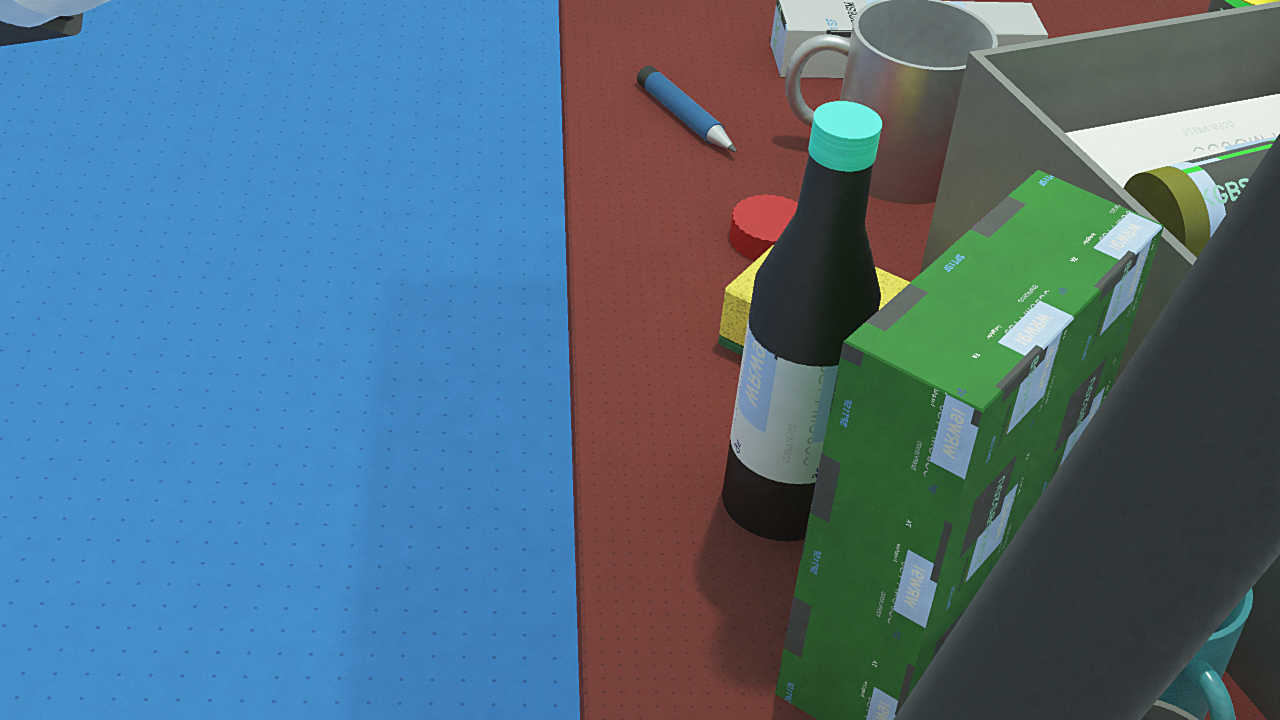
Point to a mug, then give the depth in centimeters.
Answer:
(902, 86), 113.0 centimeters

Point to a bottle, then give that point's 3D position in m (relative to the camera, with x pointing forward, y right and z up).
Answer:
(803, 328), at (0.853, 0.075, 0.014)

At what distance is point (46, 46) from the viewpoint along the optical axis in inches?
114.63

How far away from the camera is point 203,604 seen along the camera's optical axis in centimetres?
205.4

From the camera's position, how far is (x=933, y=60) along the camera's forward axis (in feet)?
3.968

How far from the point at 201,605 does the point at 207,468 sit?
0.723 feet

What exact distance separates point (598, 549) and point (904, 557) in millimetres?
205

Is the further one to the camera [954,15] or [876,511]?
[954,15]

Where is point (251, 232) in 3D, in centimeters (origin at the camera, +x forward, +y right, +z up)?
(258.4, -53.8, 17.7)

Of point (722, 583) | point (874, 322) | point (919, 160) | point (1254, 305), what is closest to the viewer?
point (1254, 305)

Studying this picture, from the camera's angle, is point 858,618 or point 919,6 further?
point 919,6

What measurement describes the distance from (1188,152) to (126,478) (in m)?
1.505

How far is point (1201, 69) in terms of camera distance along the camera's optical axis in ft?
3.506

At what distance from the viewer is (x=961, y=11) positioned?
118.0 cm

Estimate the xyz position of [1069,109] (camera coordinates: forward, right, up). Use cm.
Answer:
(104.5, 24.1, 14.0)

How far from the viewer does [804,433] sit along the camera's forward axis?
0.893m

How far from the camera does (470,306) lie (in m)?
2.497

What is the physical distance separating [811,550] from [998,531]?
3.27 inches

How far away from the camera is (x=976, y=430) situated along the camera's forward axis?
2.322 ft
